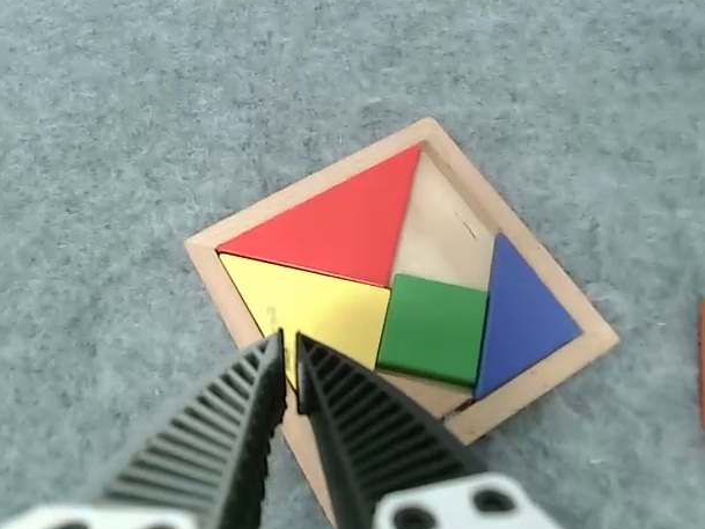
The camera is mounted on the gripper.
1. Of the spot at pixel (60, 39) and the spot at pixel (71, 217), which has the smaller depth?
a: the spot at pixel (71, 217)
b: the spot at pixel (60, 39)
a
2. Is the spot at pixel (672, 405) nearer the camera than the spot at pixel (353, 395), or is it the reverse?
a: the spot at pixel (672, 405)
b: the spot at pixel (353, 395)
b
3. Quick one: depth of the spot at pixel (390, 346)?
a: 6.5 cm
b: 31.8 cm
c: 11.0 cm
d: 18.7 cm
d
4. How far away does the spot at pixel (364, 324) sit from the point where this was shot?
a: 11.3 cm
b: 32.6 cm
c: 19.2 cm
c
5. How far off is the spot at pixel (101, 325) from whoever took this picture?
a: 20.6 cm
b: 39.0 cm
a
